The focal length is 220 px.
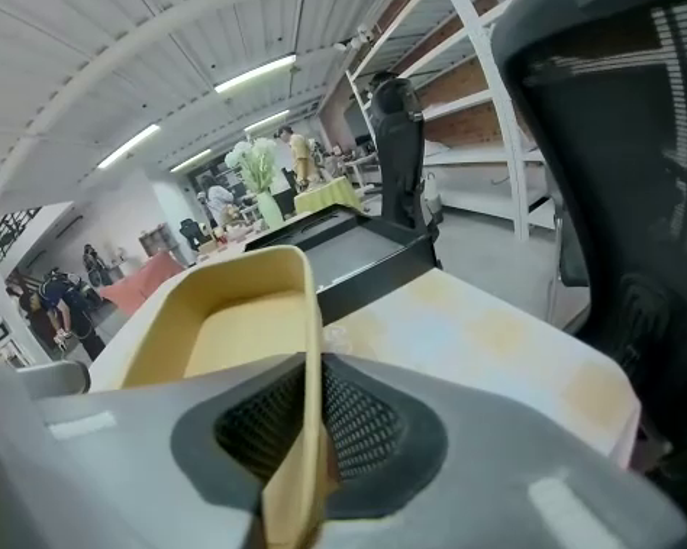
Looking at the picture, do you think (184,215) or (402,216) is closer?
(402,216)

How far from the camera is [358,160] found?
11.724 ft

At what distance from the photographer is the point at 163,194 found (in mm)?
3726

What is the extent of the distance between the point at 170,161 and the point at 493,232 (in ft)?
19.62

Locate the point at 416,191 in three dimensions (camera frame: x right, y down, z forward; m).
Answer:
(0.353, -0.382, 0.972)

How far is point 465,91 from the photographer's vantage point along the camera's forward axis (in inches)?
62.56

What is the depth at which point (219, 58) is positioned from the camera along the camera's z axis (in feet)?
5.81

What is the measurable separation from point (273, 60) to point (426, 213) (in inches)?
116.45

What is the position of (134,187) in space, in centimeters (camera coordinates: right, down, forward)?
(-457.8, -179.9, 328.9)

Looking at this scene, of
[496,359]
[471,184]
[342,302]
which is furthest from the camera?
[471,184]

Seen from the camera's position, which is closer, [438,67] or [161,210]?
[438,67]

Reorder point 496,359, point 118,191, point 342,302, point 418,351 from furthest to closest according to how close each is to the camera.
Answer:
1. point 118,191
2. point 342,302
3. point 418,351
4. point 496,359

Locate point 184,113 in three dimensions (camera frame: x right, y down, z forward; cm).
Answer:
(-267.7, -270.9, 253.9)

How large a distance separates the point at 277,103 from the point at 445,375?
224.26 inches

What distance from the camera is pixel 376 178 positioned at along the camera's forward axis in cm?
389.4

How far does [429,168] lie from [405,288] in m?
2.78

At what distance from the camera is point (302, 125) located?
4.39 m

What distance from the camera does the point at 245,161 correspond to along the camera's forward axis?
1.754 ft

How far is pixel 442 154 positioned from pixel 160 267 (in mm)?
2738

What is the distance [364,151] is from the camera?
3.66m

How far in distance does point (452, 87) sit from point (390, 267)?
262.2cm

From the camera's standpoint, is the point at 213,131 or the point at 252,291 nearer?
the point at 252,291

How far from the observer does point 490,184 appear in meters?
1.90
